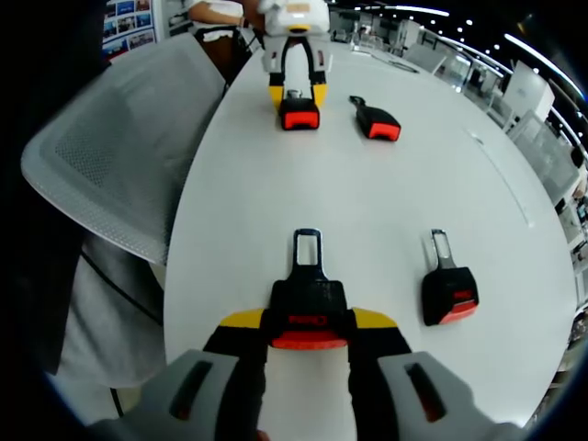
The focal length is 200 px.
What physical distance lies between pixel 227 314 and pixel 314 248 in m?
0.085

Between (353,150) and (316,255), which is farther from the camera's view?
(353,150)

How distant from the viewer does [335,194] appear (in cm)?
18.2

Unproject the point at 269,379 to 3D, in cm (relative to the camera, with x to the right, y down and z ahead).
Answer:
(-2.1, 10.7, 10.1)

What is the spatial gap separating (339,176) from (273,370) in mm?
184

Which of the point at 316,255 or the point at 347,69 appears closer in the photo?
the point at 316,255

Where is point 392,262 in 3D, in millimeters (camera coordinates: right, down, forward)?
(77, 32, 147)

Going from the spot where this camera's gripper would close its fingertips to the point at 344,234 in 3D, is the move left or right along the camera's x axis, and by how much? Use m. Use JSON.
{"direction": "right", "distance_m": 0.032}

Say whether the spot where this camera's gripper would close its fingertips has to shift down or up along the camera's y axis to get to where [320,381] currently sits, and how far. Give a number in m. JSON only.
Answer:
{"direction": "down", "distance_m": 0.046}

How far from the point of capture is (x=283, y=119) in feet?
0.734

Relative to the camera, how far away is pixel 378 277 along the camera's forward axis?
14.0cm

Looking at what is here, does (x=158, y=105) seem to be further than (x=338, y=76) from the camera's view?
No

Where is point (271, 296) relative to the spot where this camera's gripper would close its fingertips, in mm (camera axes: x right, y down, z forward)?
(-23, -14, -5)

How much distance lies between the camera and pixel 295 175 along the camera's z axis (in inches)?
7.64

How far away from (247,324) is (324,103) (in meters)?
0.340

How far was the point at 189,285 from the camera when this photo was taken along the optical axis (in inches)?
5.24

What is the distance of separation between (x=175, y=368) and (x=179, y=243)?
0.424ft

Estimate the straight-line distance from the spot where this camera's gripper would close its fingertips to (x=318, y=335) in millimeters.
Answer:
25

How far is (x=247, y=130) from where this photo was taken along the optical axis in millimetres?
241

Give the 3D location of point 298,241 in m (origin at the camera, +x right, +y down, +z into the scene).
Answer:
(-0.002, 0.013, 0.154)

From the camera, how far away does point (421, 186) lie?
193 mm

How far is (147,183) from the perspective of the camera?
15.5 cm

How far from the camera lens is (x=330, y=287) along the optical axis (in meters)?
0.122

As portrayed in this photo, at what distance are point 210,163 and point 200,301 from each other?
0.155 meters

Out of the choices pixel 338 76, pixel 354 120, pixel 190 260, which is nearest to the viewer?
pixel 190 260

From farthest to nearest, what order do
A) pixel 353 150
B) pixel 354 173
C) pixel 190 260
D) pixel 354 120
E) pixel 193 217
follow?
pixel 354 120
pixel 353 150
pixel 354 173
pixel 193 217
pixel 190 260

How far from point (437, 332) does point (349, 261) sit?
4.06 inches
